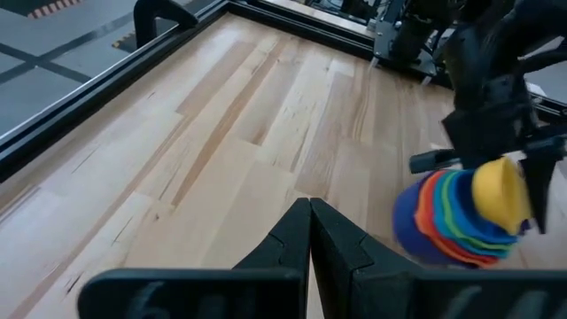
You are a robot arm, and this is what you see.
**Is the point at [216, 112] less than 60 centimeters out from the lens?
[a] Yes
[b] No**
a

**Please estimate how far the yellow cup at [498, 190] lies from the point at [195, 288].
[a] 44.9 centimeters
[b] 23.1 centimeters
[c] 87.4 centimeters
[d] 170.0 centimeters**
b

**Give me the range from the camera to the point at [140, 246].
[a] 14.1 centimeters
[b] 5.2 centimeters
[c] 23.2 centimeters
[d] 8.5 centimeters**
c

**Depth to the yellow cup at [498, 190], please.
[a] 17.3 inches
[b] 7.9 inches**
b

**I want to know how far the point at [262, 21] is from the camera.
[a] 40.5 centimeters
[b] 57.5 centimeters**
b

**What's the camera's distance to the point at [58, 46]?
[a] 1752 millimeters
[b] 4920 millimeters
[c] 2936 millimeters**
a

